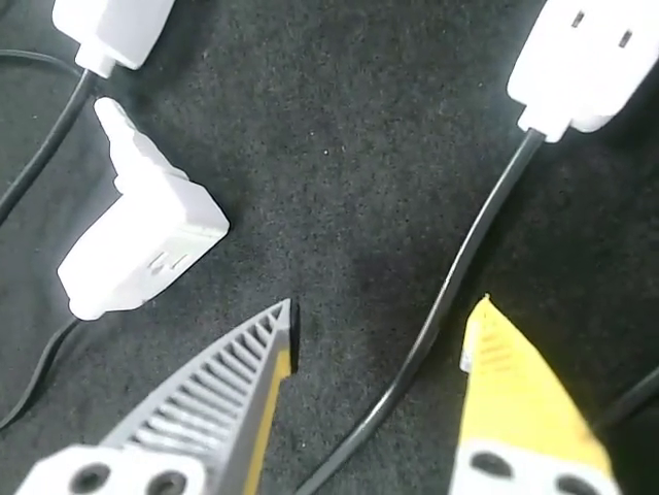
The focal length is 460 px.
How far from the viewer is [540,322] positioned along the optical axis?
134mm

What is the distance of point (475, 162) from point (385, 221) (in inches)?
1.28

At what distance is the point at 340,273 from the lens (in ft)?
0.50

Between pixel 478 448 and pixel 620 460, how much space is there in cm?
7.6

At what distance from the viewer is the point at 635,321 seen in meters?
0.13

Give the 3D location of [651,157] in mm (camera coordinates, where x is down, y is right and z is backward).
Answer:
(-25, 89, -129)

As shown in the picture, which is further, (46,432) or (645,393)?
(46,432)

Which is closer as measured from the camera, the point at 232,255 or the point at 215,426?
the point at 215,426

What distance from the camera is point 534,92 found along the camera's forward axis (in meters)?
0.12

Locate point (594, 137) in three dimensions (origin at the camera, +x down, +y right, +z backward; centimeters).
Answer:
(-3.2, 7.6, -13.3)

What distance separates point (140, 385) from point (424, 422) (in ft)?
0.34

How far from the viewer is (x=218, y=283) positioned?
166mm

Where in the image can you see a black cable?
(452, 277)

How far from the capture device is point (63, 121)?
0.17 meters

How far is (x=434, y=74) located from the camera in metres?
0.15

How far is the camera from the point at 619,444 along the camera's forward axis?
4.98 inches

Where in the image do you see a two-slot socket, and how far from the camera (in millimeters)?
(593, 58), 113 millimeters

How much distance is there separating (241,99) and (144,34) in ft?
0.14

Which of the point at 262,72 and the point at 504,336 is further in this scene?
the point at 262,72
